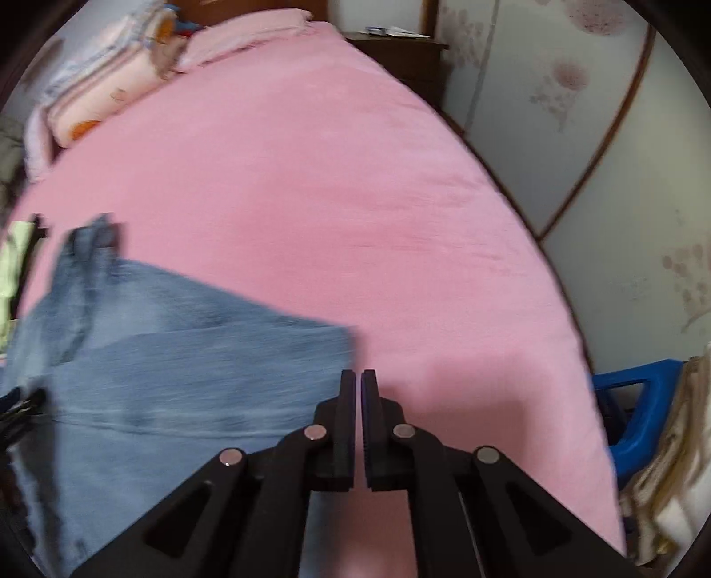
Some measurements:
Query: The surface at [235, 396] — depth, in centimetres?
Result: 14.5 centimetres.
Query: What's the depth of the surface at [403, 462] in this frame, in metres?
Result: 0.067 metres or so.
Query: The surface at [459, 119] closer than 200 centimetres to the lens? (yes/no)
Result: yes
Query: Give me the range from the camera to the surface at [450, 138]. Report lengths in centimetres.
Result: Roughly 28.1 centimetres from the viewpoint.
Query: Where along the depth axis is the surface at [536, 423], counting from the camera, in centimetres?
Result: Its depth is about 14.1 centimetres.
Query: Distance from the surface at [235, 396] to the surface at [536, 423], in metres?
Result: 0.195 metres
